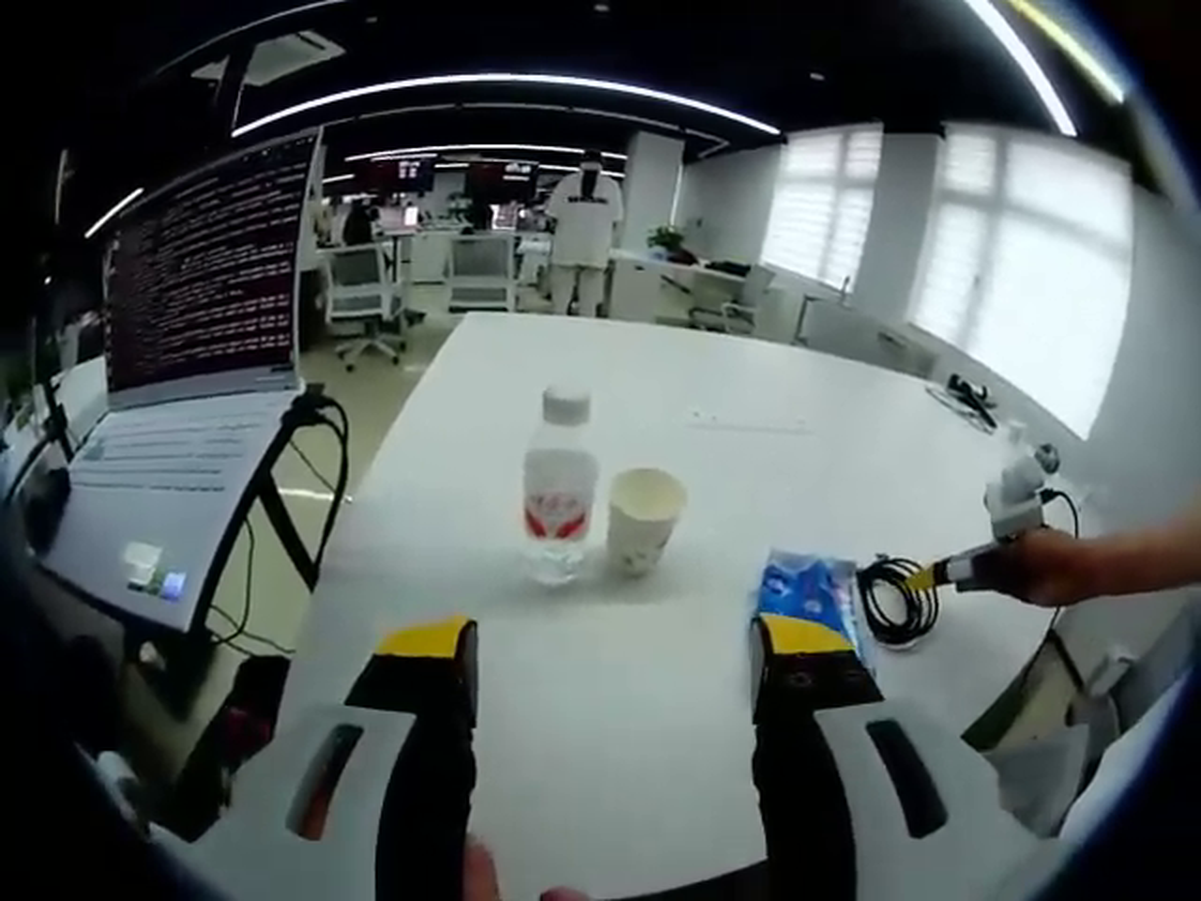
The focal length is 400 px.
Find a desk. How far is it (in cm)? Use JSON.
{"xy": [753, 406], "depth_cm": 74.6}
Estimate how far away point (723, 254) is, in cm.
521.1
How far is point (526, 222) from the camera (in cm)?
306.4
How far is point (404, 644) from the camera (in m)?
0.086
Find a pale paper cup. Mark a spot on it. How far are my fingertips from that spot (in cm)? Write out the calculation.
Where the fingertips would meet: at (606, 602), depth ≈ 12.4 cm
Pale paper cup: at (642, 517), depth ≈ 31.4 cm
Forward = object depth - fingertip depth = 31.4 - 12.4 = 19.0 cm
Right of the fingertips ≈ 2.6 cm
Down from the fingertips ≈ 0.4 cm
Total distance = sqrt(forward^2 + right^2 + down^2) = sqrt(19.0^2 + 2.6^2 + 0.4^2) = 19.2 cm
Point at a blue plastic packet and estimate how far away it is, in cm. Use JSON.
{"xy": [811, 588], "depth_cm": 32.4}
